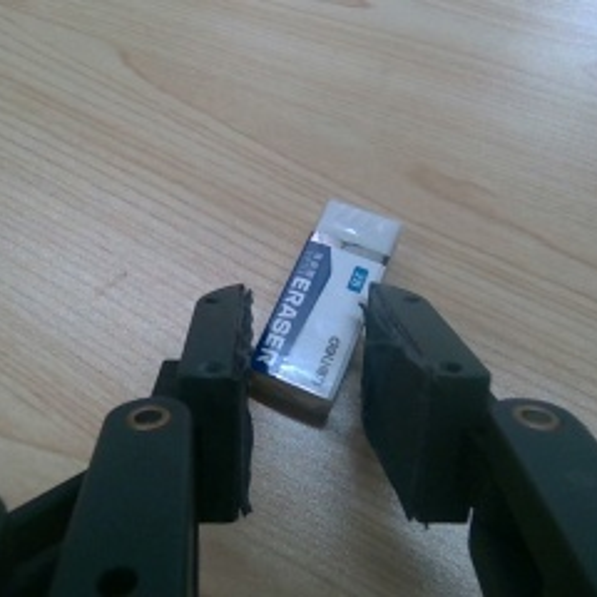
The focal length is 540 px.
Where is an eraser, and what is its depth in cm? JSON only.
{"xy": [324, 319], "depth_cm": 9.6}
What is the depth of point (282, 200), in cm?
13.3
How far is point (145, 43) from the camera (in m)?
0.16
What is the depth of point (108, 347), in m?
0.12
